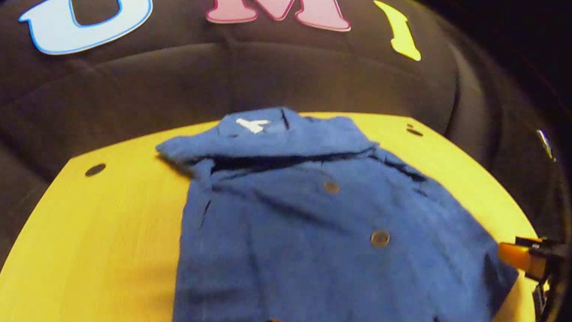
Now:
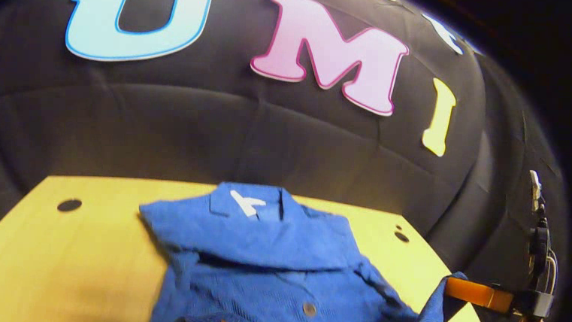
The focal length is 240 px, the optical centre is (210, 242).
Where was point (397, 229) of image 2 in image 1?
[409, 126]
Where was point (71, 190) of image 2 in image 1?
[94, 160]
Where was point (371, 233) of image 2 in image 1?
[383, 131]
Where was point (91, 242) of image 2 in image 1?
[121, 187]
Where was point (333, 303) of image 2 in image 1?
[355, 182]
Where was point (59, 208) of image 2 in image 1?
[86, 174]
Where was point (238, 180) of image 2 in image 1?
[240, 110]
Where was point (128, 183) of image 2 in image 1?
[142, 139]
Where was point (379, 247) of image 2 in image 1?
[393, 140]
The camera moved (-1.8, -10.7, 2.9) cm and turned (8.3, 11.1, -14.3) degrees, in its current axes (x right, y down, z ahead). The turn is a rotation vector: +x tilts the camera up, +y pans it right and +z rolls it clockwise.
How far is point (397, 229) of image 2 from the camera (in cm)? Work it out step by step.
In image 1: (409, 126)
Lens distortion: too large to triangulate
Depth by eye ≈ 55.8 cm
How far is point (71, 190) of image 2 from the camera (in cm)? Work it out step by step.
In image 1: (94, 160)
Lens distortion: too large to triangulate
Depth by eye ≈ 49.3 cm
